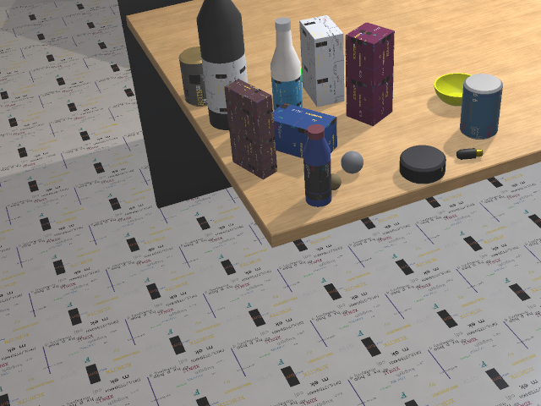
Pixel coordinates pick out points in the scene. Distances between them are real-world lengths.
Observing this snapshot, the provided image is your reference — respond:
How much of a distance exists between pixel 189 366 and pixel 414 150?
0.858 metres

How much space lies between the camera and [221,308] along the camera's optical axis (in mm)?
2241

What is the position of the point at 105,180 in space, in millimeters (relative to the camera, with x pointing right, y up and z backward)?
(-540, 73, -2744)

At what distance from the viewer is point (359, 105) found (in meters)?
1.710

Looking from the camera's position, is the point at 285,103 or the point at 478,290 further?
the point at 478,290

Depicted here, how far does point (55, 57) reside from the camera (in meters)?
3.459

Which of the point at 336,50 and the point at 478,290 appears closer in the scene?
the point at 336,50

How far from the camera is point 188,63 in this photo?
1.758 meters

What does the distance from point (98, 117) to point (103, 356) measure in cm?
117.8

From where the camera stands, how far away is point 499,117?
1.645 metres

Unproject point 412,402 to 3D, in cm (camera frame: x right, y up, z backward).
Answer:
(33.0, -46.3, -195.5)

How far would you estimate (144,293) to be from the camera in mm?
2308

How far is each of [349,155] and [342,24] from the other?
2.086 ft

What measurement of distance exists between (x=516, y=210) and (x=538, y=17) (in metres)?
0.646

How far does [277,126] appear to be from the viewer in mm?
1629

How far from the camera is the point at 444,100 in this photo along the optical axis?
173.6 cm

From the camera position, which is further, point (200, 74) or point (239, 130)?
point (200, 74)
